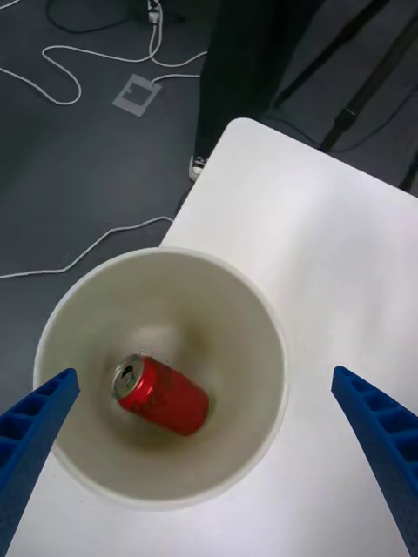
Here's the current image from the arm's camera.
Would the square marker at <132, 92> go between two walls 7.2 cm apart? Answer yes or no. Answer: No.
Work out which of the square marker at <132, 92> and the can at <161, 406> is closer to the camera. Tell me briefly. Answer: The can is closer to the camera.
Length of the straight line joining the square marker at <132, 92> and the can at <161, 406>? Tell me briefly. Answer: ~162.3 cm
